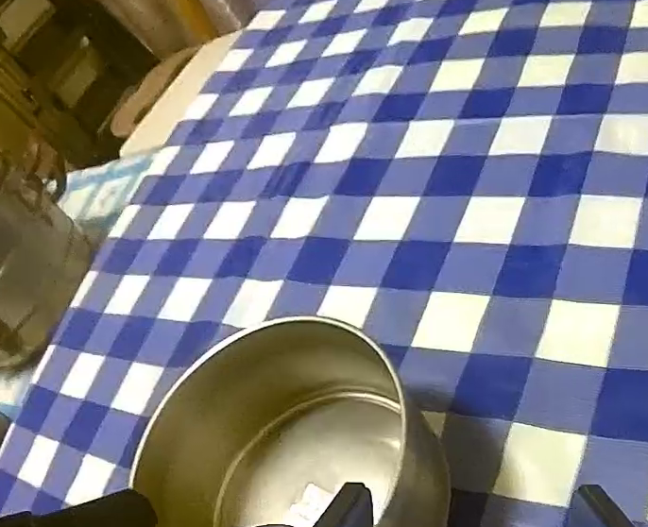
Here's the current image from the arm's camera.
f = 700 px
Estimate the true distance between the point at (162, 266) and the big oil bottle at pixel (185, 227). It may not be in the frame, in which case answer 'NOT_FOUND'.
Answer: NOT_FOUND
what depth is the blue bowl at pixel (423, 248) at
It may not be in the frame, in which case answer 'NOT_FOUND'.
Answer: NOT_FOUND
